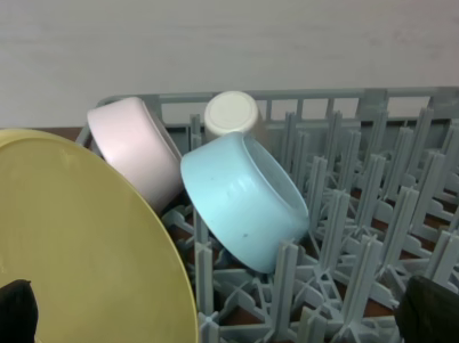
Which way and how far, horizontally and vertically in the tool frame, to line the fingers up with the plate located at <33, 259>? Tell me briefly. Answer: It's 73 millimeters left and 23 millimeters down.
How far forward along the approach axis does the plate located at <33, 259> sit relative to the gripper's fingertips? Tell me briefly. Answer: Approx. 51 millimeters.
